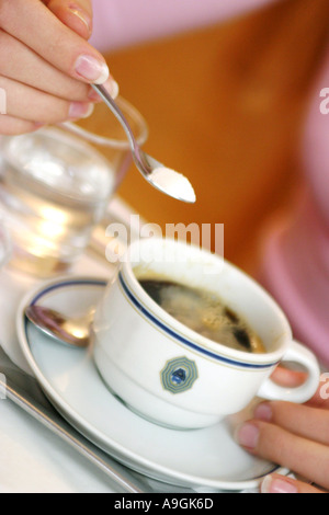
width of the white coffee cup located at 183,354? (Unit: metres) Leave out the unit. 0.075
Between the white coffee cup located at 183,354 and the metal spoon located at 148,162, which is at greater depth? metal spoon
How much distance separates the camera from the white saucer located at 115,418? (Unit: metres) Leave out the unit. 0.365
